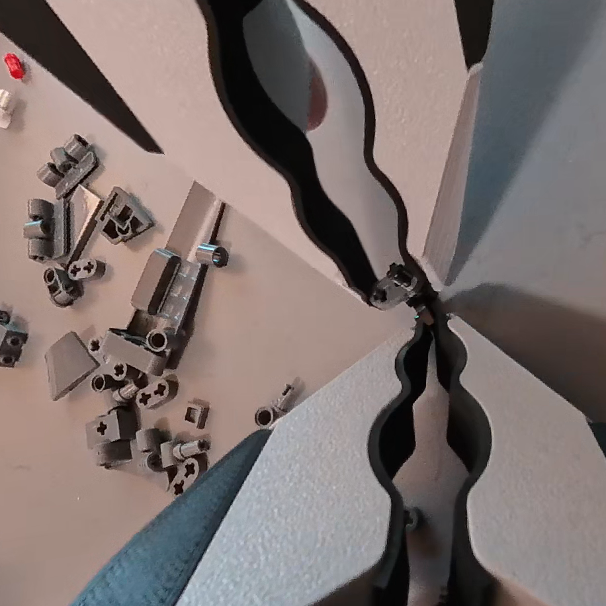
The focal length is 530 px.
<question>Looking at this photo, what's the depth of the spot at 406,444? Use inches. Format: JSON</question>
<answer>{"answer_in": 4.1}</answer>
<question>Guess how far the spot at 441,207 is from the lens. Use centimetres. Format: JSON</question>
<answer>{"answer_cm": 12.0}</answer>
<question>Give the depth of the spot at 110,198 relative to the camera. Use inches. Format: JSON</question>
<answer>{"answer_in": 9.4}</answer>
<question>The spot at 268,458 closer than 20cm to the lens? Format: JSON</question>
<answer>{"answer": true}</answer>
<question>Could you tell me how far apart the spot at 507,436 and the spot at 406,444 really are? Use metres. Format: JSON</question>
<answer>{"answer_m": 0.025}</answer>
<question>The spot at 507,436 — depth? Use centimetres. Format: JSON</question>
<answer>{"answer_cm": 8.4}</answer>
